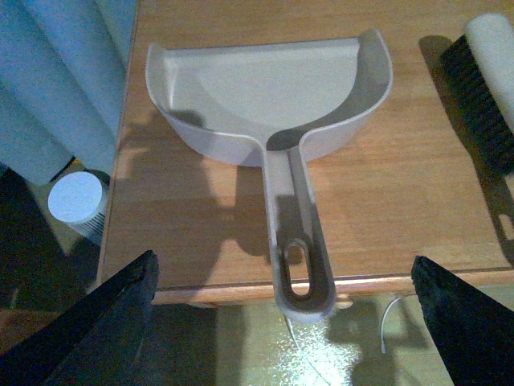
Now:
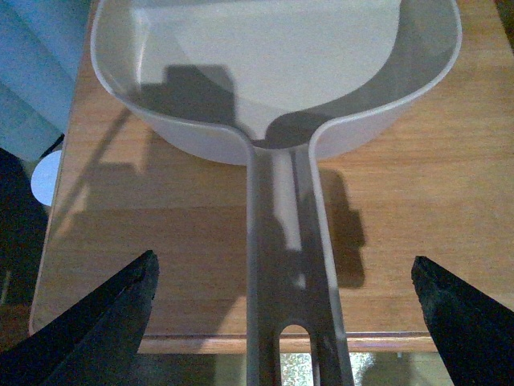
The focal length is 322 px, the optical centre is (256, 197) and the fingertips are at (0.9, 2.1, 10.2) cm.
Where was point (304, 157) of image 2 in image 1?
[296, 153]
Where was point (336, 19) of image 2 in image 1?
[314, 64]
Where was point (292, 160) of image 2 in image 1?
[288, 158]
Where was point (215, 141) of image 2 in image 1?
[236, 146]
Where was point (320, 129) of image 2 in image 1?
[305, 134]
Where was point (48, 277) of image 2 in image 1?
[110, 249]
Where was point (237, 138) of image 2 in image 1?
[252, 143]
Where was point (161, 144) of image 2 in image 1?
[191, 154]
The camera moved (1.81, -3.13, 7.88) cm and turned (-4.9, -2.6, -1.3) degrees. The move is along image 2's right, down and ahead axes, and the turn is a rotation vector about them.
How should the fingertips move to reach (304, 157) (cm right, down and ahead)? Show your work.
In image 1: (296, 153)
Lens distortion: small
With the camera's turn undone = (296, 153) rotated by (4.9, 2.6, 1.3) degrees = (313, 125)
Parallax in y = 125 - 157 = -32 px
Pixels from centre = 125 - 197 = -72 px
Depth = (focal length × move down - pixels from centre × move ahead) / parallax = (322 × (-3.13) - (-72) × 7.88) / (-32) = (-1007.86 - (-567.36)) / (-32) = -440.5 / (-32) = 13.8 cm
Right of the camera = (x - centre x) × depth / focal length = (304 - 256) × 13.8 / 322 = 2.1 cm
Down from the camera = (y - centre y) × depth / focal length = (157 - 197) × 13.8 / 322 = -1.7 cm
Offset = (right, down, depth) - fingertips = (2.1, -1.7, 13.8) - (0.9, 2.1, 10.2) = (1.2, -3.8, 3.6) cm
Between the fingers? no
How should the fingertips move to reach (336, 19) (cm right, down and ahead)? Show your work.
In image 1: (314, 64)
Lens distortion: small
With the camera's turn undone = (314, 64) rotated by (4.9, 2.6, 1.3) degrees = (335, 31)
Parallax in y = 31 - 19 = 12 px
Pixels from centre = 31 - 197 = -166 px
Depth = (focal length × move down - pixels from centre × move ahead) / parallax = (322 × (-3.13) - (-166) × 7.88) / 12 = (-1007.86 - (-1308.08)) / 12 = 300.22 / 12 = 25.0 cm
Right of the camera = (x - centre x) × depth / focal length = (336 - 256) × 25.0 / 322 = 6.2 cm
Down from the camera = (y - centre y) × depth / focal length = (19 - 197) × 25.0 / 322 = -13.8 cm
Offset = (right, down, depth) - fingertips = (6.2, -13.8, 25.0) - (0.9, 2.1, 10.2) = (5.3, -15.9, 14.8) cm
Between the fingers? no
